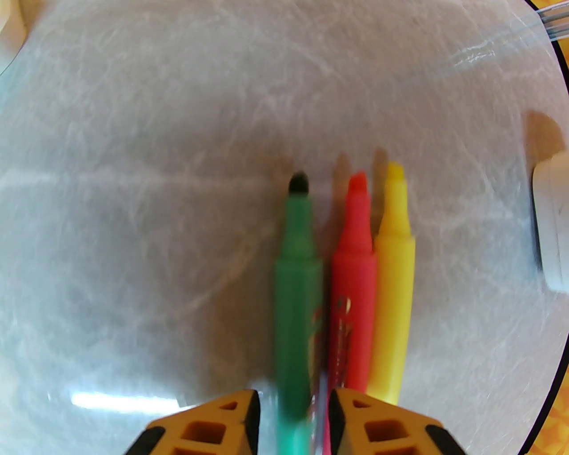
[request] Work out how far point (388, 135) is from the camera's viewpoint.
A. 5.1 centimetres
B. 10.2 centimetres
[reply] B
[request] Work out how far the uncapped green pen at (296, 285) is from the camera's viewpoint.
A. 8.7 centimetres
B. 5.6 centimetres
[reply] A
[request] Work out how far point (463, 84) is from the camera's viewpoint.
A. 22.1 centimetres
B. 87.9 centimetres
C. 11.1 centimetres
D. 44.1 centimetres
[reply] C
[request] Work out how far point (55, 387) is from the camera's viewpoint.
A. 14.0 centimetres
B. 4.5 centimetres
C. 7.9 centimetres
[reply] C
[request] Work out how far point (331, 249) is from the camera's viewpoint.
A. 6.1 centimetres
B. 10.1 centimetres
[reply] B
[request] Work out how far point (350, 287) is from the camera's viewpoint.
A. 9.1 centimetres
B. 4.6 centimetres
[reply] A
